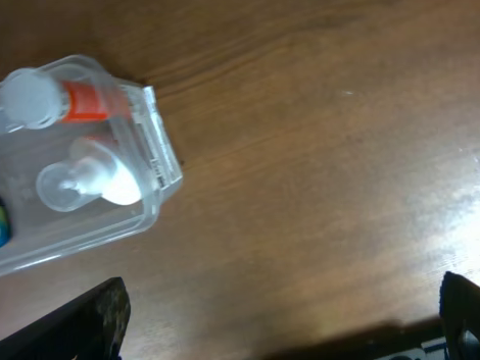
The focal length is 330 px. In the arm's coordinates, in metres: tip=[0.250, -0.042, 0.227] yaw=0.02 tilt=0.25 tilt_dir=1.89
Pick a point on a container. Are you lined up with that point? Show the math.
Container: at (5, 146)
Spot straight below the gripper: (291, 165)
Offset right in the picture ≈ -0.305 m
Offset up in the picture ≈ 0.015 m
Picture right, in the arm's axes = (cos(yaw), sin(yaw)) = (cos(0.02), sin(0.02)) = (1.000, 0.020)
Picture up, in the arm's axes = (-sin(yaw), cos(yaw)) = (-0.020, 1.000)
Move = offset right × picture right + offset up × picture up = -0.305 × (1.000, 0.020) + 0.015 × (-0.020, 1.000) = (-0.305, 0.009) m
New position = tip + move = (0.250, -0.042) + (-0.305, 0.009) = (-0.055, -0.033) m
Length of the move = √((-0.305)² + 0.009²) = 0.305 m
Lined up (within 0.02 m)? 0.305 ≥ 0.02, so no
